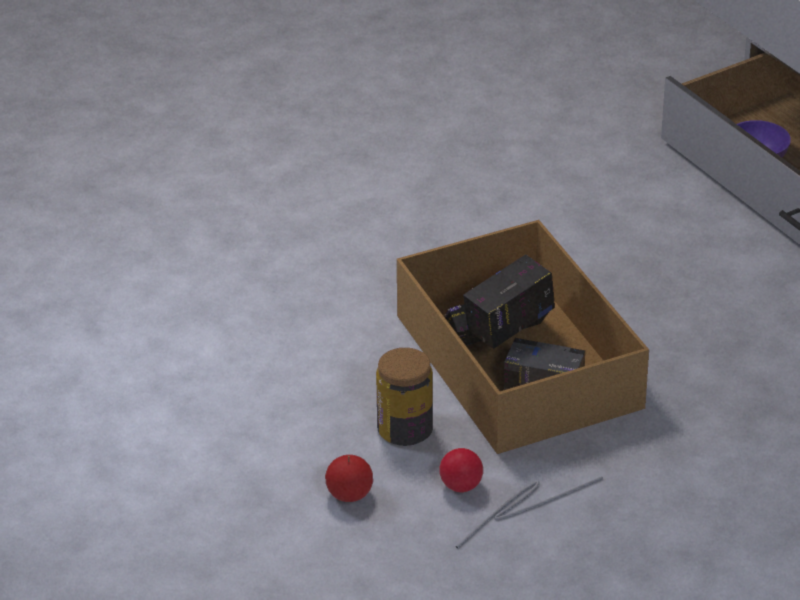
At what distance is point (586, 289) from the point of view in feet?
12.312

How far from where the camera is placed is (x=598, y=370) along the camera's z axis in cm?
357.9

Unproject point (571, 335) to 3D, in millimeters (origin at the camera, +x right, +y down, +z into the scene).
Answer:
(281, 58, 3817)

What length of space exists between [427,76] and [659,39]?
47.3cm

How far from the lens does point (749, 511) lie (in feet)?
11.427

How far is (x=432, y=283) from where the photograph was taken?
12.631ft

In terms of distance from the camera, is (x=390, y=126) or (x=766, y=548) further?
(x=390, y=126)

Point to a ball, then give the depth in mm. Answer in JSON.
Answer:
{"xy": [461, 470], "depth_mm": 3480}

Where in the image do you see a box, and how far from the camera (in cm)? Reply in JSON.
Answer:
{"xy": [509, 301], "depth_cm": 363.6}

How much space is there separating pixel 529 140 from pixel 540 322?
55.4 centimetres

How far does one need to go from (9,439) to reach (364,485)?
0.581 m

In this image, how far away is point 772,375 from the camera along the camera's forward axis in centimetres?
373.4

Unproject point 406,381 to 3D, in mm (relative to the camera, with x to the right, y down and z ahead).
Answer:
(10, 124, 3527)

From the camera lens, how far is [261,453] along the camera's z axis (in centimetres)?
359.9

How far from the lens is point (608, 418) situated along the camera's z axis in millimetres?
3650

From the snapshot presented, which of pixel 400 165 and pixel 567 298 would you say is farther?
pixel 400 165

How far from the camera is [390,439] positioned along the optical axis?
11.818 ft

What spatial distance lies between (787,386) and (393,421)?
2.115 feet

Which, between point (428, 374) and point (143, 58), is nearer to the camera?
point (428, 374)
